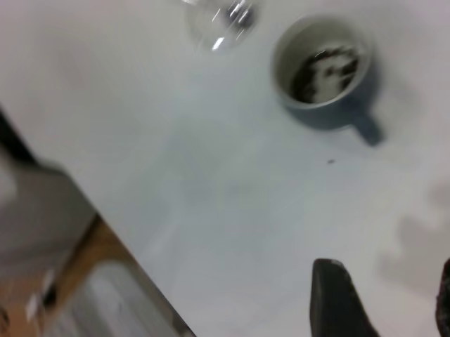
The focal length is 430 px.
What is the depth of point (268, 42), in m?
0.456
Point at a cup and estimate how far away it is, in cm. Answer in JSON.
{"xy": [313, 34], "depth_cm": 38.6}
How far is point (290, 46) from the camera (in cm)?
38.9
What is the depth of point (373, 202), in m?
0.405
